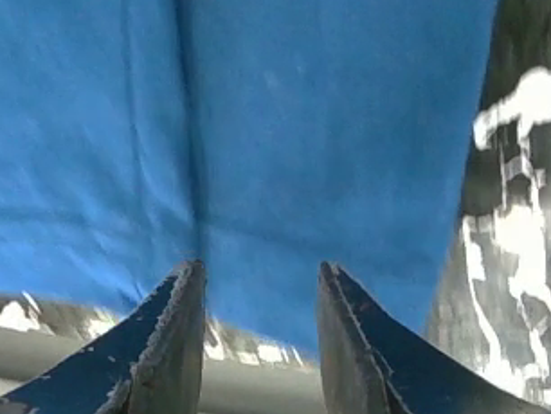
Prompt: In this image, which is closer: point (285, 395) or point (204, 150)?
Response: point (204, 150)

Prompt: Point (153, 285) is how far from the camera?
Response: 17.2 centimetres

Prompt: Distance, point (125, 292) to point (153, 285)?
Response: 1.1 centimetres

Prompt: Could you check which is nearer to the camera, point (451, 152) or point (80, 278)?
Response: point (451, 152)

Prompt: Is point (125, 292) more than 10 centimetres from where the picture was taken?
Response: yes

